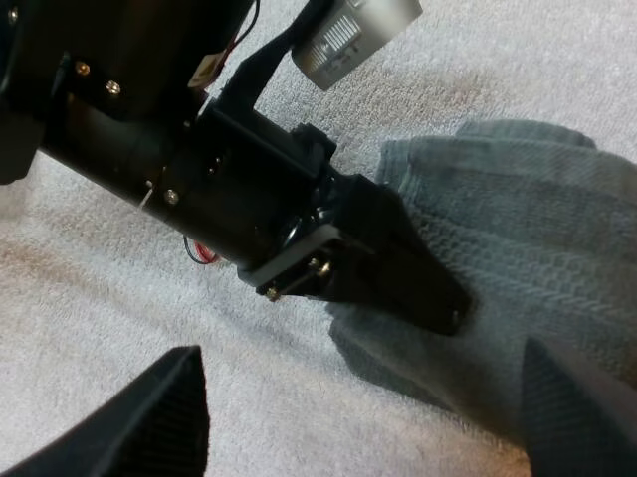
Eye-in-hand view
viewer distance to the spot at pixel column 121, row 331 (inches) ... 15.3
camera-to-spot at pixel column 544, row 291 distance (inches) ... 10.9
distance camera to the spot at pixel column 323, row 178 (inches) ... 9.2
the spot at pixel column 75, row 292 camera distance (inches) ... 16.0
